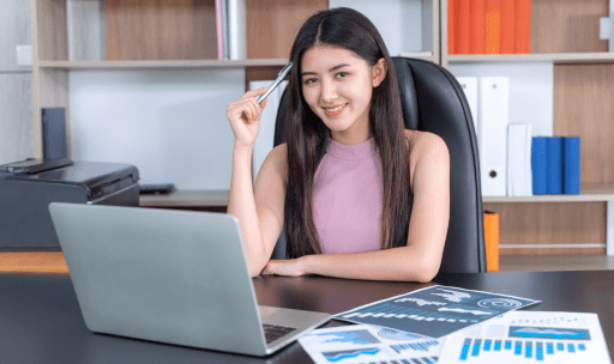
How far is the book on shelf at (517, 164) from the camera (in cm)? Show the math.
Edges: (519, 124), (519, 196)
Physical size: about 26.6 cm
Size in the image = 196 - 124 = 72 px
Focal length: about 600 px
Distance from the camera = focal length * physical size / size in the image = 600 * 26.6 / 72 = 221.7 cm
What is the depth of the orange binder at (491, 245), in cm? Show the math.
Edges: (491, 211), (491, 271)
Physical size: about 21.1 cm
Size in the image = 271 - 211 = 60 px
Distance from the camera = focal length * physical size / size in the image = 600 * 21.1 / 60 = 211.0 cm
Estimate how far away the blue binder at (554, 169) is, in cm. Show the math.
Edges: (554, 136), (554, 194)
Physical size: about 21.6 cm
Size in the image = 194 - 136 = 58 px
Distance from the camera = focal length * physical size / size in the image = 600 * 21.6 / 58 = 223.4 cm
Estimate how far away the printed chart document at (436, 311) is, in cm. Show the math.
Edges: (332, 317), (539, 302)
Physical size: about 28.1 cm
Size in the image = sqrt((539 - 332)^2 + (317 - 302)^2) = 208 px
Distance from the camera = focal length * physical size / size in the image = 600 * 28.1 / 208 = 81.1 cm
